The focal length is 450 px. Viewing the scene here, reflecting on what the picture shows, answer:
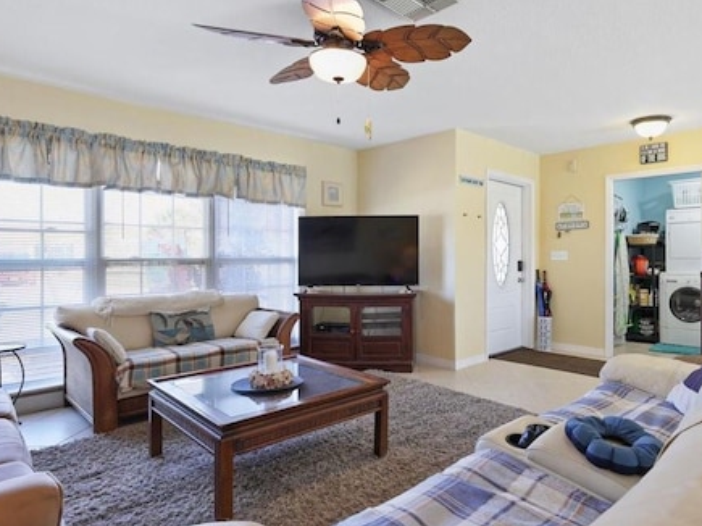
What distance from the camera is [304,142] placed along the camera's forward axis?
5208 mm

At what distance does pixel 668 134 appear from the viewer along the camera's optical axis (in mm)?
4236

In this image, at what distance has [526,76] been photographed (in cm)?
312

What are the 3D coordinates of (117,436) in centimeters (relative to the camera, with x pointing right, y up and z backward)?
(-143, -109, -305)

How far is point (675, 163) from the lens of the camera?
13.8 ft

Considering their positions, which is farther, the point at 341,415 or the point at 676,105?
the point at 676,105

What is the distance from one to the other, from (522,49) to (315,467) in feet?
8.98

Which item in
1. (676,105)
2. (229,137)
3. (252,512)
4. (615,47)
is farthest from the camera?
(229,137)

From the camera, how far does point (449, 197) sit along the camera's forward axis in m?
4.57

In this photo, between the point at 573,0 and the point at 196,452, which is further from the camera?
the point at 196,452

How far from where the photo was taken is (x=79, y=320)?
3688 mm

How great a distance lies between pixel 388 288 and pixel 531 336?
200 centimetres

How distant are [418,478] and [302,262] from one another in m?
3.00

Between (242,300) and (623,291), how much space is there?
15.9 feet

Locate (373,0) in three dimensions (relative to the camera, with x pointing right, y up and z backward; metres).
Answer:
(0.13, 1.31, -2.31)

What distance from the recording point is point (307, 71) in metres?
2.55

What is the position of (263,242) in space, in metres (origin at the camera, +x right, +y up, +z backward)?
(-0.89, 0.21, -5.04)

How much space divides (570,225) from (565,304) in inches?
37.6

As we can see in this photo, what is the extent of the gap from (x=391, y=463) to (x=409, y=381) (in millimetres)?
1663

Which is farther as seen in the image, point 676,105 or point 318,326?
point 318,326

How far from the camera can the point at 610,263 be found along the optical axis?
474 cm

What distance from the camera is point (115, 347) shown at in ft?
10.7

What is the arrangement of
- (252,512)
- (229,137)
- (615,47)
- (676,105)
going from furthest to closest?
1. (229,137)
2. (676,105)
3. (615,47)
4. (252,512)
